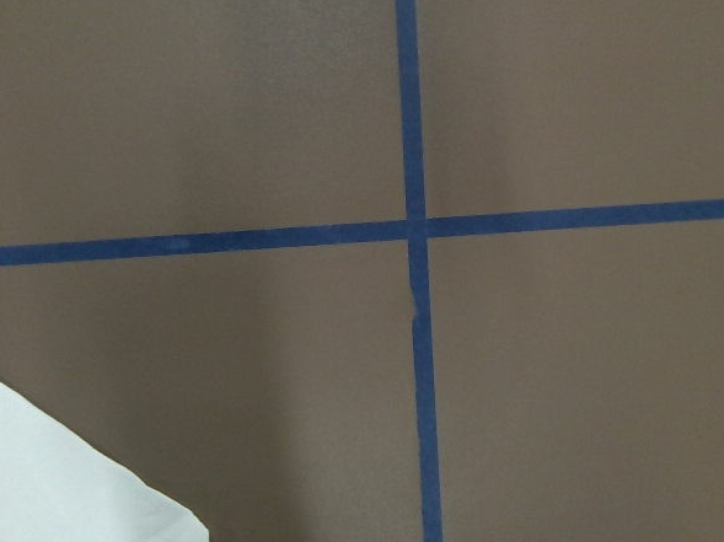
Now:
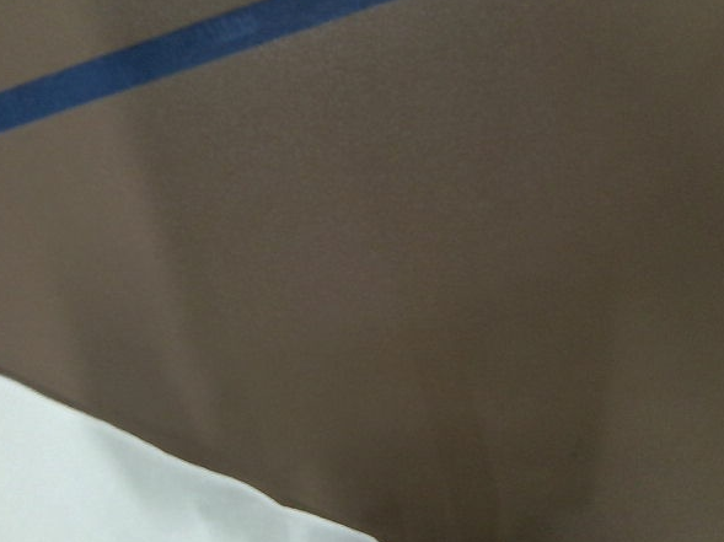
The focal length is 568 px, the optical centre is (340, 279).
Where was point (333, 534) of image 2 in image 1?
[172, 506]
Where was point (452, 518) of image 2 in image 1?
[236, 508]
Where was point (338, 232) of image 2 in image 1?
[208, 351]
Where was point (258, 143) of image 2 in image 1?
[177, 299]
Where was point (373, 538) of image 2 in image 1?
[192, 512]
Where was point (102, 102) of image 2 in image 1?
[102, 260]
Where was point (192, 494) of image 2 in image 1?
[100, 472]
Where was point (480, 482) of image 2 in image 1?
[253, 491]
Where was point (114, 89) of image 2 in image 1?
[110, 255]
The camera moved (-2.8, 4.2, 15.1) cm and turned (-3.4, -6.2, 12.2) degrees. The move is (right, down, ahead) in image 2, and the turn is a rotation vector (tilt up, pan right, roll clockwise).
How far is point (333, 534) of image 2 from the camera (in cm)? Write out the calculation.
Same point in image 1: (172, 506)
Lens distortion: small
With the camera's turn undone = (172, 506) rotated by (3.4, 6.2, -12.2) degrees = (285, 486)
Parallax in x = 285 - 333 = -48 px
Pixels from centre = 285 - 340 = -55 px
Depth = (focal length * move right - pixels from centre * move ahead) / parallax = (568 * (-2.8) - (-55) * 15.1) / (-48) = (-1590.4 - (-830.5)) / (-48) = -759.9 / (-48) = 15.8 cm
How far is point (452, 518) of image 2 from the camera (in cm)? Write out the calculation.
Same point in image 1: (236, 508)
Lens distortion: small
With the camera's turn undone = (236, 508) rotated by (3.4, 6.2, -12.2) degrees = (345, 478)
Parallax in x = 345 - 452 = -107 px
Pixels from centre = 345 - 340 = 5 px
Depth = (focal length * move right - pixels from centre * move ahead) / parallax = (568 * (-2.8) - 5 * 15.1) / (-107) = (-1590.4 - 75.5) / (-107) = -1665.9 / (-107) = 15.6 cm
